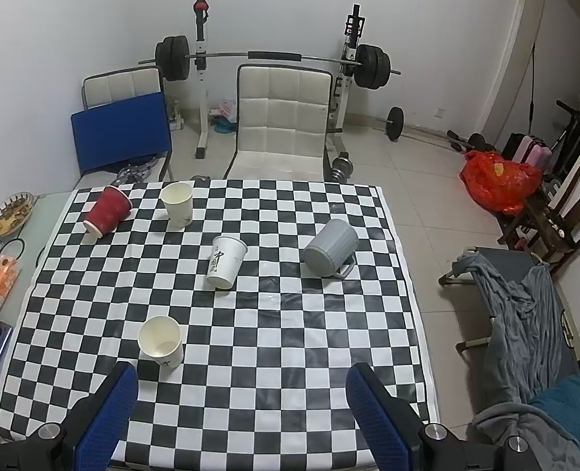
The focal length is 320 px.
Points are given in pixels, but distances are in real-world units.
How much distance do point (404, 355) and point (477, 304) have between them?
136.1 centimetres

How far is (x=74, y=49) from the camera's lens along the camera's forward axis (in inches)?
42.09

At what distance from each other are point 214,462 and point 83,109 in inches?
62.73

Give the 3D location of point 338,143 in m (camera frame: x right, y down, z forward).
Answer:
(0.391, -0.716, 2.397)

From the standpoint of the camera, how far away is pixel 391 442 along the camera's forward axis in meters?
0.080

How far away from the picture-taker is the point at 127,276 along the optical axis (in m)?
0.625

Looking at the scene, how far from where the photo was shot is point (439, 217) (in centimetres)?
205.6

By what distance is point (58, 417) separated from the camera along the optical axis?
0.401 m

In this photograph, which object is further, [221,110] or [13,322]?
[221,110]

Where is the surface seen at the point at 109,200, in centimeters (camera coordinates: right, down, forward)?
(-42.7, -9.6, 67.8)

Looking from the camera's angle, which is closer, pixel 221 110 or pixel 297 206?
pixel 297 206

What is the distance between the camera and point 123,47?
5.408 ft

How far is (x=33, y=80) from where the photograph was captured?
2.674ft

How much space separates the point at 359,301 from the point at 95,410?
62.5 centimetres

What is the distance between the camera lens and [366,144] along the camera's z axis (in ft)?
8.265

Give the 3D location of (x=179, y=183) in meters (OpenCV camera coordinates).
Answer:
(-0.255, -0.127, 0.712)

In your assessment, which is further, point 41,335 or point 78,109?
point 78,109

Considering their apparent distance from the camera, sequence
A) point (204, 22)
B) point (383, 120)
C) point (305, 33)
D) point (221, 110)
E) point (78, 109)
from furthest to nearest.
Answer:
point (383, 120) → point (221, 110) → point (305, 33) → point (204, 22) → point (78, 109)

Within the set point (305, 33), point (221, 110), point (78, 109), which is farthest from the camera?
point (221, 110)

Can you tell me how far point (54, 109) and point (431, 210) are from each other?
226.9 centimetres

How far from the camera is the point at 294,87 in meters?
1.310

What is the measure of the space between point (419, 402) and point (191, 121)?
2.548 meters

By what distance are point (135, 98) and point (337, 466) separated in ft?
5.019
